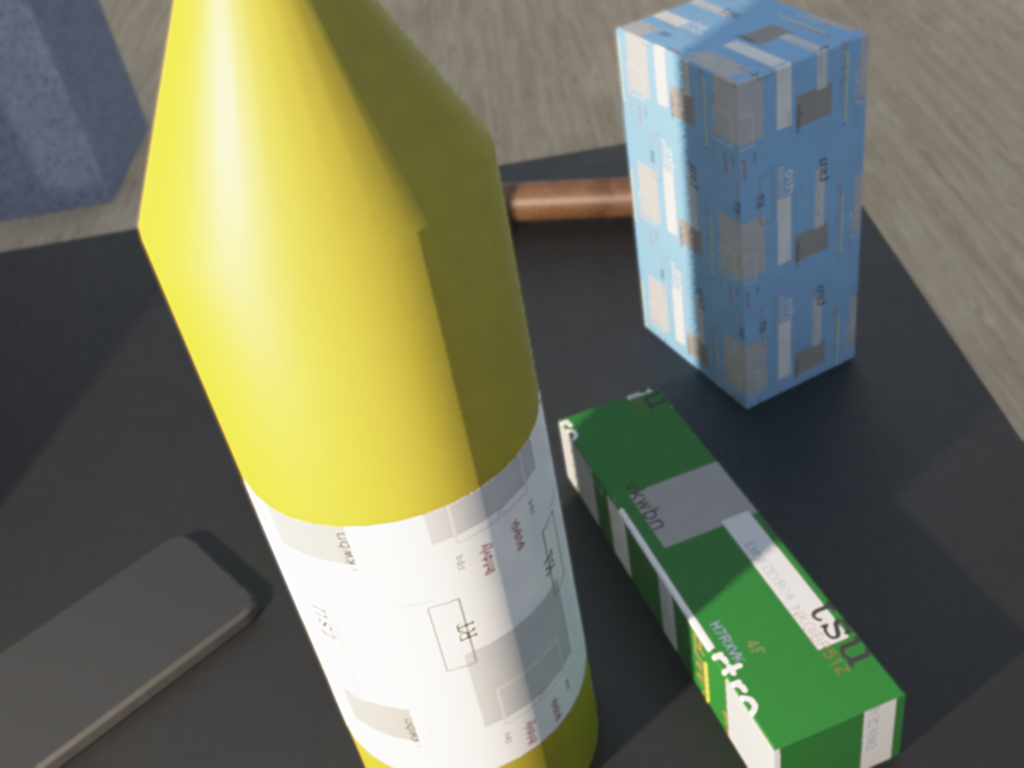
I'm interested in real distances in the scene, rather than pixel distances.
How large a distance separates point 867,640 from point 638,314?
0.243 m

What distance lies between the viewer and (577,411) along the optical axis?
542 millimetres

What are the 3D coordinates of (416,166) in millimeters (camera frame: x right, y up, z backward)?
(-21, 47, -234)

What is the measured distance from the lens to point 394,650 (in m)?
0.308

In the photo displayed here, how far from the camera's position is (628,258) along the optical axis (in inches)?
25.47

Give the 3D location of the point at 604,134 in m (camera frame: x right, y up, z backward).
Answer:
(0.184, 0.497, -2.143)

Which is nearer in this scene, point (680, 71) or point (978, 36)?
point (680, 71)

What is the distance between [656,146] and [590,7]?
2381 mm

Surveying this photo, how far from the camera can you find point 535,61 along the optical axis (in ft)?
8.196

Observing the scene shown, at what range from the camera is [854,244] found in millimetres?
499

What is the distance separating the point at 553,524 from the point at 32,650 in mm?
269

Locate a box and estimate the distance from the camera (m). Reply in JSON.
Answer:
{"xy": [747, 186], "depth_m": 0.450}

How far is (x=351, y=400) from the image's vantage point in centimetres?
25.1

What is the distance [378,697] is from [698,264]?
10.60 inches

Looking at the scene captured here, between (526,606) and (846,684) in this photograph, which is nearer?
(526,606)

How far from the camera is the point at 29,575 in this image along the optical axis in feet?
1.675

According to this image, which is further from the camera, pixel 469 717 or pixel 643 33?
pixel 643 33

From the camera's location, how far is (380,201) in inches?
9.06
